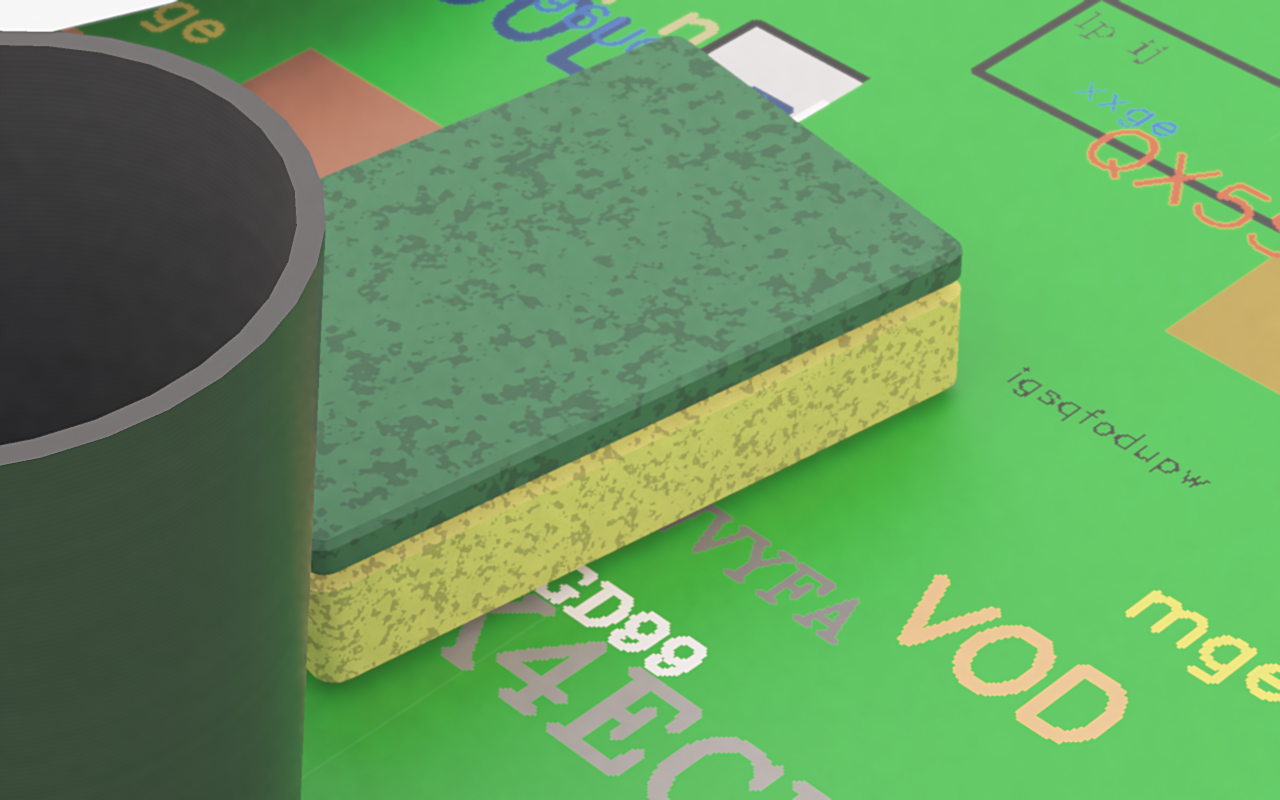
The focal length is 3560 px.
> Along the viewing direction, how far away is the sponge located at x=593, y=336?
19 inches.
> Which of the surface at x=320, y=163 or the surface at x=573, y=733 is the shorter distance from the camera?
The surface at x=573, y=733.
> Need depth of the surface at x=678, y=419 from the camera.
19 inches.
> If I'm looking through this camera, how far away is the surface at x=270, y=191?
15 inches.
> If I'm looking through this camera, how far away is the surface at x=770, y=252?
20 inches.
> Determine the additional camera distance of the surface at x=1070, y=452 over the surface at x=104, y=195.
4 inches.
